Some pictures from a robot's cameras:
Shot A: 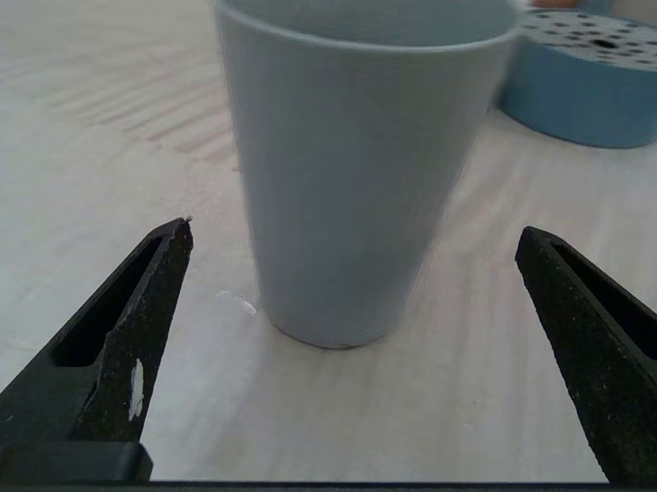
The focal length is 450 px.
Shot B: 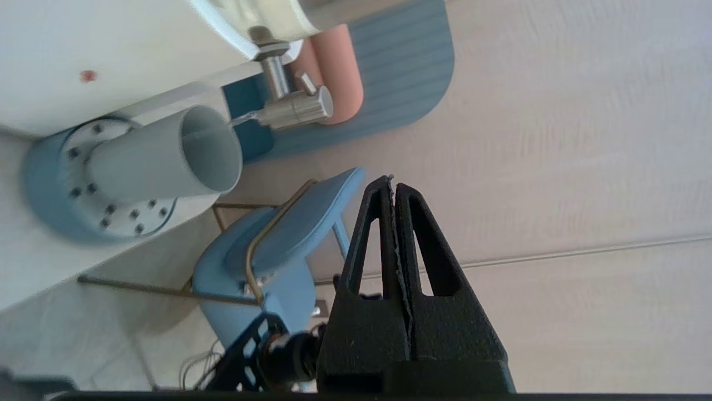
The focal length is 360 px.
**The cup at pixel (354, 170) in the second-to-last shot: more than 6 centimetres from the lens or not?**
yes

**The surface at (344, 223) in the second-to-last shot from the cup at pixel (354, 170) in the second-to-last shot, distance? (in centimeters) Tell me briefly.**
About 2.0 centimetres, straight-line.

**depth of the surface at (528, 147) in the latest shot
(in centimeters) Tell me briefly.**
122.8 centimetres or so.

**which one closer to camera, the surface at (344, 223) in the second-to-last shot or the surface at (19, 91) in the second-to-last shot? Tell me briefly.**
The surface at (344, 223) in the second-to-last shot, it seems.

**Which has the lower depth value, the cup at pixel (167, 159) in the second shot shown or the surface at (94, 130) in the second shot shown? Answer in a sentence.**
The cup at pixel (167, 159) in the second shot shown is nearer.

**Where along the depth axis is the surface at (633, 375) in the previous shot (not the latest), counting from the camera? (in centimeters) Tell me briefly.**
Depth: 8.1 centimetres.

